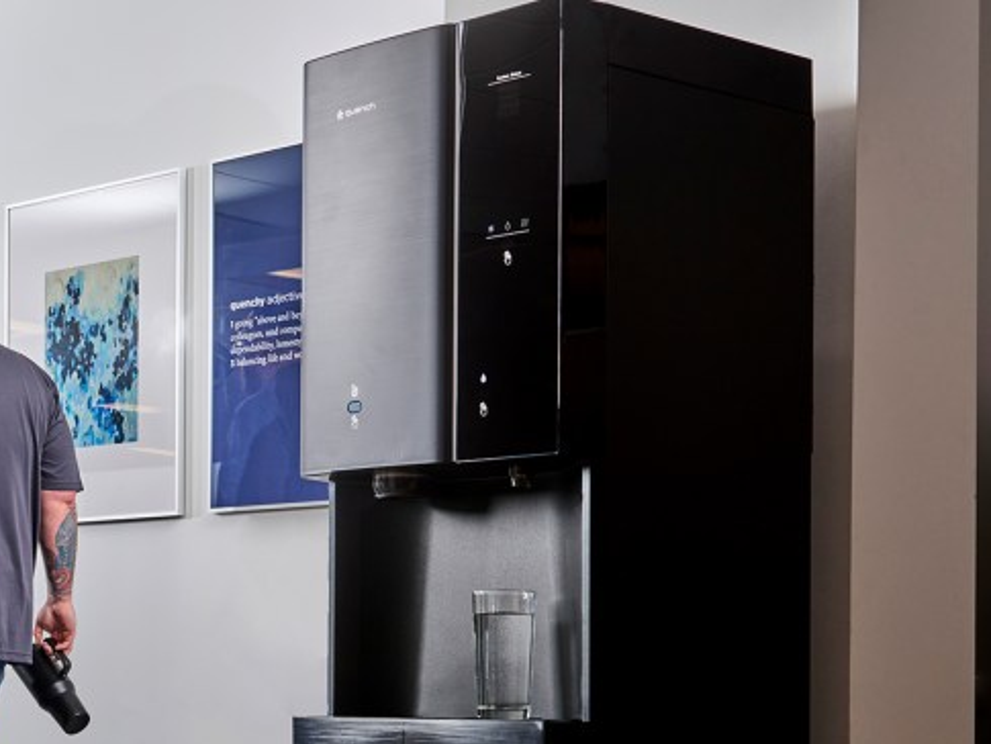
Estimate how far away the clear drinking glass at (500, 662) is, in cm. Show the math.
Edges: (504, 589), (504, 719)
Real size: about 12.7 cm
Size in pixels = 719 - 589 = 130 px
Focal length: about 2130 px
Distance = focal length * real size / size in pixels = 2130 * 12.7 / 130 = 208.1 cm
